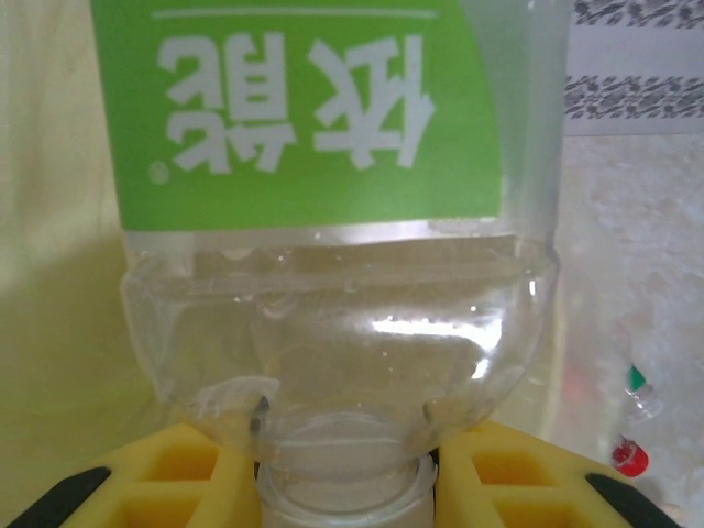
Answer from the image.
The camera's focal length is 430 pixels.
Does the surface at (640, 133) lie farther from the camera than the surface at (674, 70)? Yes or no? yes
Which has more distance from the camera: the surface at (103, 471) or the surface at (579, 433)? the surface at (579, 433)
For my depth test, please say which of the surface at (623, 122) and the surface at (80, 102) is the farther object. the surface at (623, 122)
how about the surface at (548, 405), is it farther than 90 cm from the camera
Yes or no? no
